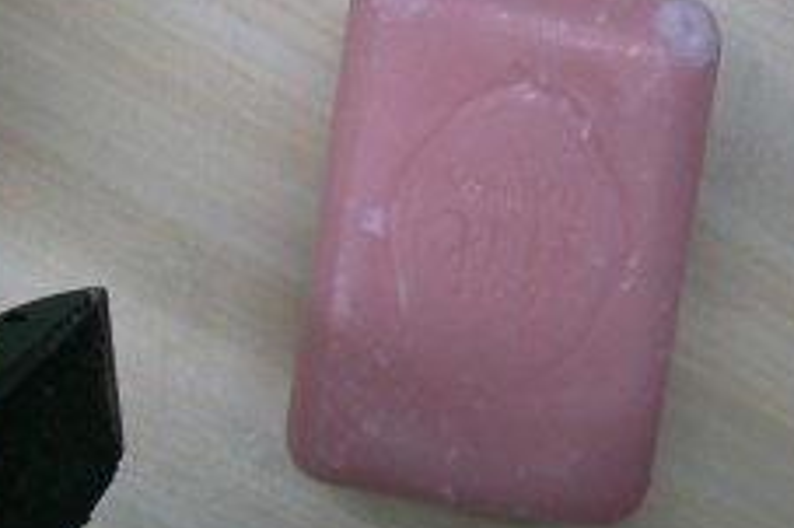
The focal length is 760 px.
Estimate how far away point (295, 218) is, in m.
0.132
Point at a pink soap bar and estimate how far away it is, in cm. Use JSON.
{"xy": [519, 124], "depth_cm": 10.5}
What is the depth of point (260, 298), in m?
0.133
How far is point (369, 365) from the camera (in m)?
0.105
